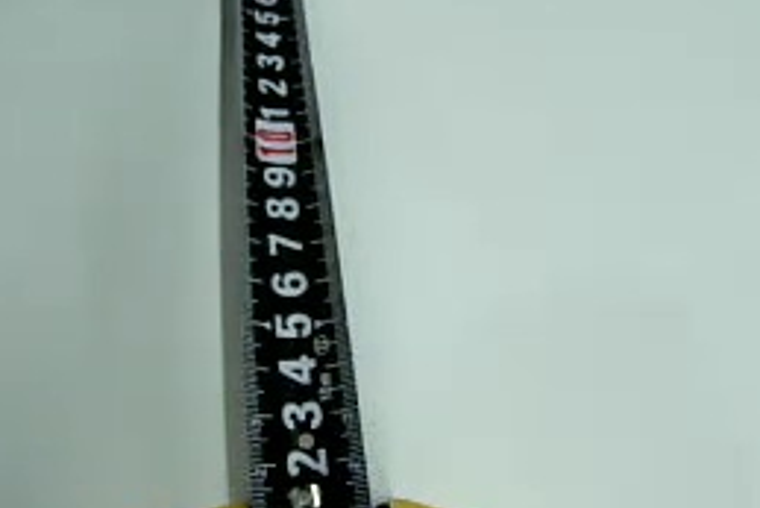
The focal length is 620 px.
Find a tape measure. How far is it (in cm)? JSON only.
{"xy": [306, 471], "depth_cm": 11.4}
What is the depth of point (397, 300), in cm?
15.1
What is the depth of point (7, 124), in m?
0.17
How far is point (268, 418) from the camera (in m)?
0.12
